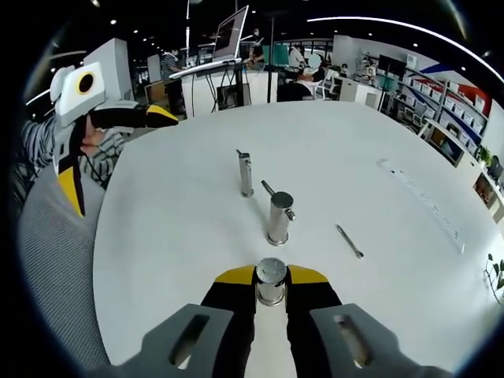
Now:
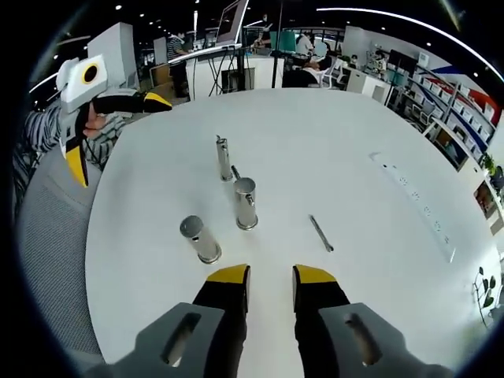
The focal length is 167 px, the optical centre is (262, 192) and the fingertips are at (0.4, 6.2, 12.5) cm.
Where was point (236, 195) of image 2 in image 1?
[273, 211]
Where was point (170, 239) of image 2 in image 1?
[188, 253]
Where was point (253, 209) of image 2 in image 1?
[287, 225]
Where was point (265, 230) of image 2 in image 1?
[295, 243]
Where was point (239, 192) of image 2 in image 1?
[278, 207]
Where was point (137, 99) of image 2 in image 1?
[139, 112]
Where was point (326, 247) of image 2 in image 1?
[355, 254]
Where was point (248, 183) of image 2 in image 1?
[286, 198]
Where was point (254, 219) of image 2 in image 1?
[285, 234]
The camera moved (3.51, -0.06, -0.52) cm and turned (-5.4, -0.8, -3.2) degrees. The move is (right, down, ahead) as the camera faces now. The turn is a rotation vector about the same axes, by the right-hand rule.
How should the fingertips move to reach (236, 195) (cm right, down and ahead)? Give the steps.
In image 1: (273, 211)
Lens distortion: small
With the camera's turn undone = (273, 211) rotated by (5.4, 0.8, 3.2) degrees = (275, 196)
Parallax in x = 275 - 236 = 39 px
Pixels from centre = 275 - 262 = 13 px
Depth = (focal length * move right - pixels from centre * move ahead) / parallax = (167 * 3.51 - 13 * (-0.52)) / 39 = (586.17 - (-6.76)) / 39 = 592.93 / 39 = 15.2 cm
Right of the camera = (x - centre x) * depth / focal length = (236 - 262) * 15.2 / 167 = -2.4 cm
Down from the camera = (y - centre y) * depth / focal length = (195 - 192) * 15.2 / 167 = 0.3 cm
Offset = (right, down, depth) - fingertips = (-2.4, 0.3, 15.2) - (0.4, 6.2, 12.5) = (-2.8, -5.9, 2.7) cm
Would closing now pinch that exact spot? no
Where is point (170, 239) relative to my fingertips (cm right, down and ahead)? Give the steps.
In image 1: (188, 253)
Lens distortion: too large to triangulate
Depth: about 17.6 cm
Right of the camera: about -11.2 cm
Down from the camera: about 5.7 cm
Offset = (right, down, depth) - fingertips = (-11.2, 5.7, 17.6) - (0.4, 6.2, 12.5) = (-11.6, -0.5, 5.1) cm
Would closing now pinch that exact spot? no
